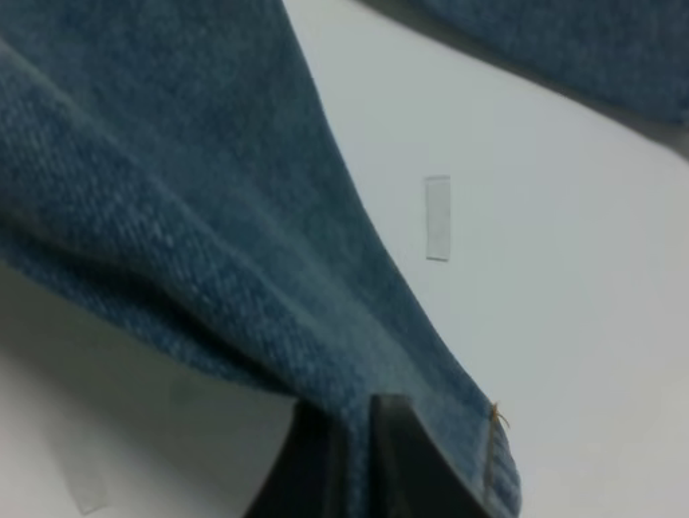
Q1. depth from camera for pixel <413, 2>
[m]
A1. 0.285 metres

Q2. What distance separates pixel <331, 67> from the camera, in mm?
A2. 275 millimetres

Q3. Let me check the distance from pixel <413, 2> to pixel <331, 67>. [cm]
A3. 3.9 centimetres

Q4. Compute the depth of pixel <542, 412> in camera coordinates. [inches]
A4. 12.1 inches

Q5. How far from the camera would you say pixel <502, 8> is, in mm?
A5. 295 millimetres

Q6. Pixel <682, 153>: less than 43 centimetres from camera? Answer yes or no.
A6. yes

